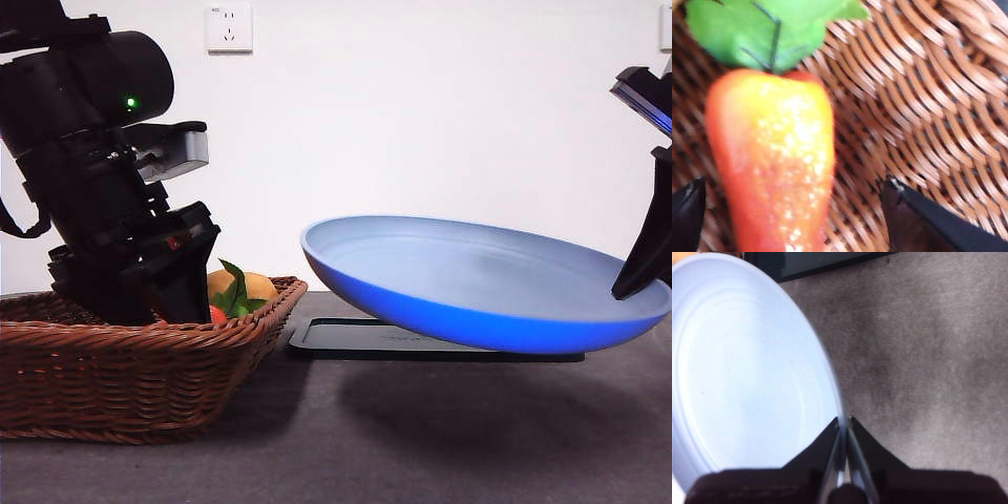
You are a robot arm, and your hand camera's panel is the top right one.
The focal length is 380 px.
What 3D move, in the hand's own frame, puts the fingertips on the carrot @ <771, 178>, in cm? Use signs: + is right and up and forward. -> -0.7, 1.4, -1.6
